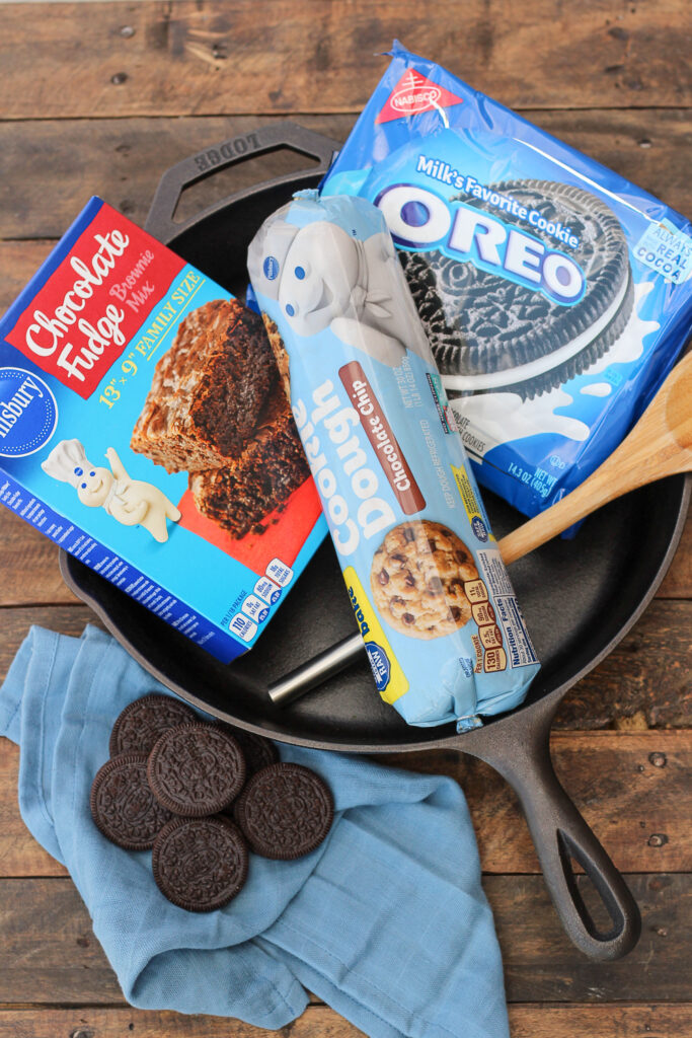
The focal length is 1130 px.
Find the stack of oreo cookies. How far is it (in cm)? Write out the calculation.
Position in the image: (203, 801)
Endpoints: (106, 763), (316, 846)
Size in the image = sqrt((316 - 106)^2 + (846 - 763)^2) = 226 px
Actual size ≈ 11.5 cm
Distance from the camera = focal length * actual size / size in the image = 1130 * 11.5 / 226 = 57.5 cm
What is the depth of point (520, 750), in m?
0.515
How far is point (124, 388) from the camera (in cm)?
54.8
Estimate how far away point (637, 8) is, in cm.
64.0
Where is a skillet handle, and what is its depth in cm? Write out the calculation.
Position in the image: (562, 838)
Endpoints: (509, 719), (620, 957)
Size in the image = sqrt((620 - 509)^2 + (957 - 719)^2) = 263 px
Actual size ≈ 11.8 cm
Distance from the camera = focal length * actual size / size in the image = 1130 * 11.8 / 263 = 50.7 cm
